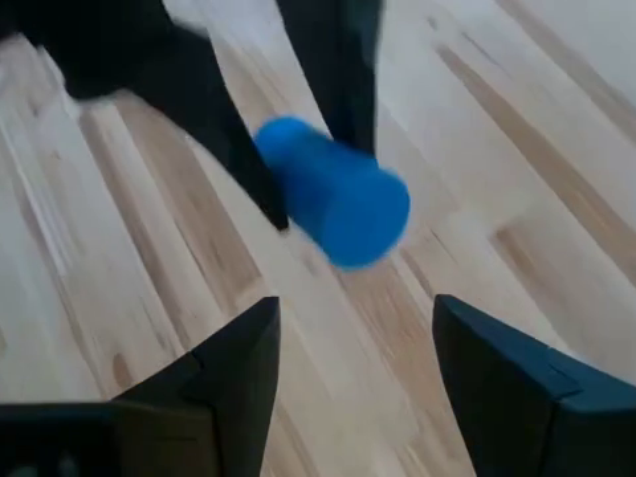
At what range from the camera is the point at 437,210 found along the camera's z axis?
0.857ft

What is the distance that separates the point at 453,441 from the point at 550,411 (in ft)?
0.70

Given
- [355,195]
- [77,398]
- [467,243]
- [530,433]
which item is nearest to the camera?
[530,433]

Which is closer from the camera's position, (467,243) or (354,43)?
(354,43)

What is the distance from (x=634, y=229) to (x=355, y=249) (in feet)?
0.58

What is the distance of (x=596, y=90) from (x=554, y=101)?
0.069ft

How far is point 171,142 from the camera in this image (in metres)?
0.35

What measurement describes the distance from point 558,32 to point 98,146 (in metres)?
0.36

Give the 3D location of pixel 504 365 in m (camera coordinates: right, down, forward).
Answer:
(0.031, 0.021, 0.072)

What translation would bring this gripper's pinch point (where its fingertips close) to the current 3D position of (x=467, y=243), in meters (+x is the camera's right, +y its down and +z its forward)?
(0.077, -0.016, 0.144)

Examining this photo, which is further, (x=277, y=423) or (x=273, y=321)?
(x=277, y=423)

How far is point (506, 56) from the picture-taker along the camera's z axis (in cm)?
25.2

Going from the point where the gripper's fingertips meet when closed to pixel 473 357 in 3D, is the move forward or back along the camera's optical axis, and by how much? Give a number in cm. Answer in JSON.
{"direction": "back", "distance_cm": 2.6}

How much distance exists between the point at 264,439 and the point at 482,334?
0.159 ft

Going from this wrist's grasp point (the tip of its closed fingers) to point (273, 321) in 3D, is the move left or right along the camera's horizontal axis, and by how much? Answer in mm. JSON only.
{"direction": "left", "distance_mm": 20}

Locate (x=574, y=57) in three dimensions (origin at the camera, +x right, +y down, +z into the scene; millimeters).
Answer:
(144, -101, 239)

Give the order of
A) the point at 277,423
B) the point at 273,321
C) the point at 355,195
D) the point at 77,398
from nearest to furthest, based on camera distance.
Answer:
the point at 273,321 < the point at 355,195 < the point at 277,423 < the point at 77,398

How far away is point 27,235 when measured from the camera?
0.41 m

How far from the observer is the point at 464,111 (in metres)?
0.26

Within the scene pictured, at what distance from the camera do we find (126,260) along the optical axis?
1.164 ft

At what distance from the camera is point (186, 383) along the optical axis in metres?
0.06

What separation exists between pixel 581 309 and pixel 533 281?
0.03 metres

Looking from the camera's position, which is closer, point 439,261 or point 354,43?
point 354,43

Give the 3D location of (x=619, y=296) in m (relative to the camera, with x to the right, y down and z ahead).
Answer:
(0.158, 0.030, 0.222)

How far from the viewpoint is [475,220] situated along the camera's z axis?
0.25 metres

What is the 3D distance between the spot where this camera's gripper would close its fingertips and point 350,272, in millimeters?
176

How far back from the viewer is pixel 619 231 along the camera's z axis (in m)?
0.22
